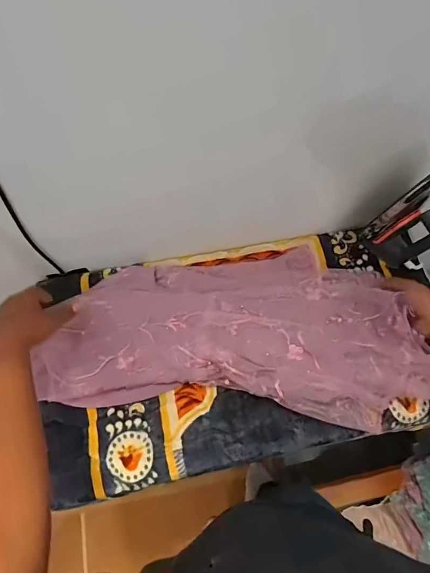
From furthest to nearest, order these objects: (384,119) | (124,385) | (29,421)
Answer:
(384,119)
(124,385)
(29,421)

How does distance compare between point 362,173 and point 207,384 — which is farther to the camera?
point 362,173

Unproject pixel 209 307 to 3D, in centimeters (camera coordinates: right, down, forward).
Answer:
(-0.9, 3.9, 66.1)

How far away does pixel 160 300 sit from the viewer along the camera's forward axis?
0.683 metres

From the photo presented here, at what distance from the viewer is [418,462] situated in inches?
36.91

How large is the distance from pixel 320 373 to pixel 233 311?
18.8 cm

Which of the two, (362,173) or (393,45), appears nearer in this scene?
(393,45)

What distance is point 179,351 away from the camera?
0.635 meters

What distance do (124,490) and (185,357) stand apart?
238 millimetres

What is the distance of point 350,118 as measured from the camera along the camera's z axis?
0.749 metres

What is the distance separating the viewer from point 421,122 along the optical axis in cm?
62.1

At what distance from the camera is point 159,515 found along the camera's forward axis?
56.51 inches

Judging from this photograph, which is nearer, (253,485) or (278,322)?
(278,322)

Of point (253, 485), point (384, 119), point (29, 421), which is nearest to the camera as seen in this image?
point (29, 421)

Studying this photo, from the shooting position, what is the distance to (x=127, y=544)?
1.378 metres

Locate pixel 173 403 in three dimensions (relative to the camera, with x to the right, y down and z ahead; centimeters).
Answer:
(-7.3, 20.8, 63.4)

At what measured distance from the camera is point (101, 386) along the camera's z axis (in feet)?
2.042

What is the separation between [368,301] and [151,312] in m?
0.400

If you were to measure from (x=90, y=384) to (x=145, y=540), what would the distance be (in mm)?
1143

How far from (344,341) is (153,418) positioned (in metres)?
0.359

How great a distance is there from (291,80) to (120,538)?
64.46 inches

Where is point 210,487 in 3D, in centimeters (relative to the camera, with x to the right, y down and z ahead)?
(-2.0, 86.5, 149.5)

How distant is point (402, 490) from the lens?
927mm
